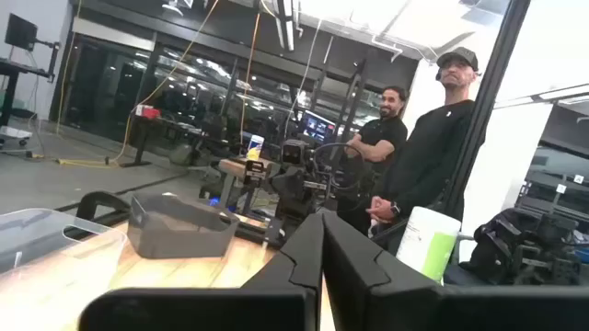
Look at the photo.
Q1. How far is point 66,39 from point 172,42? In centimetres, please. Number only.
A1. 157.6

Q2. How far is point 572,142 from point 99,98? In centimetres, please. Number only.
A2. 653.7

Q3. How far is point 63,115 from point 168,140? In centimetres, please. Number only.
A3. 172.3

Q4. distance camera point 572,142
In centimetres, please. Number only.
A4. 361.1

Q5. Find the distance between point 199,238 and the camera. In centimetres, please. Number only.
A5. 58.0

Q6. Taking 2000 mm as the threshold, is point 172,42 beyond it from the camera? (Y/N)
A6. Y

